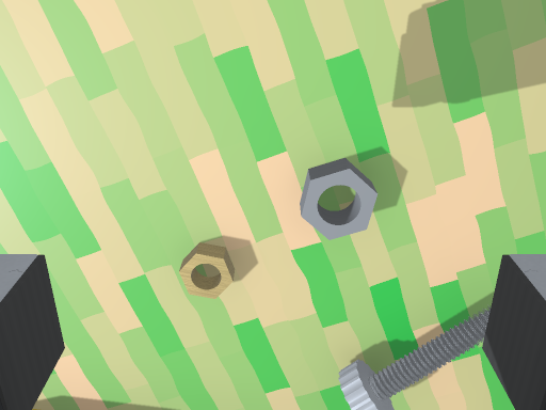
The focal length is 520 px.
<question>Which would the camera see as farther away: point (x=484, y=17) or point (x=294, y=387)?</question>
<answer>Point (x=294, y=387).</answer>
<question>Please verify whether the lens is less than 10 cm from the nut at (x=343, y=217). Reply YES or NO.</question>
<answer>NO.</answer>
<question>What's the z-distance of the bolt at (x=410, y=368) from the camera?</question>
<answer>21.6 cm.</answer>
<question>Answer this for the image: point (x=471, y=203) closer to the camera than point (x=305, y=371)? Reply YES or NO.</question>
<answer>YES.</answer>
